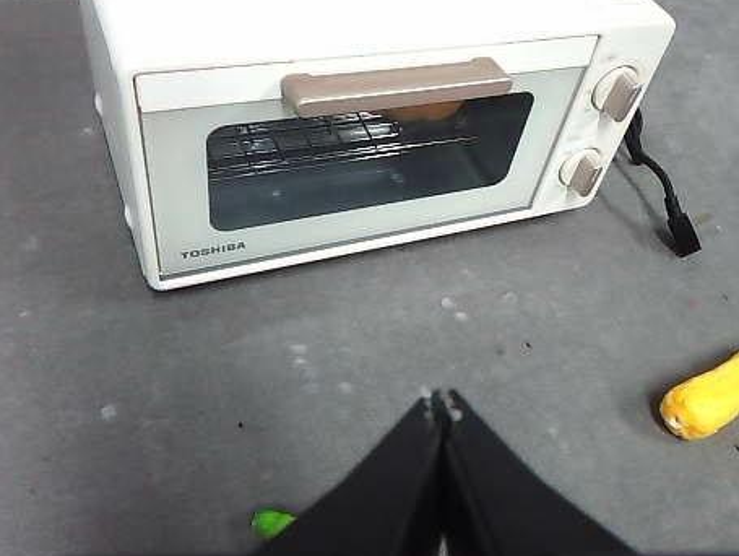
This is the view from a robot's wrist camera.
The scene depth at the spot at pixel [678, 10] is 37 inches.
The spot at pixel [20, 550] sits 17 inches from the camera.
Relative to the camera, the spot at pixel [234, 535] is deeper than the spot at pixel [504, 503] by 14 inches.
The spot at pixel [30, 330] appears at a camera distance of 20 inches.
Looking through the camera, the spot at pixel [645, 381] is about 21 inches away.
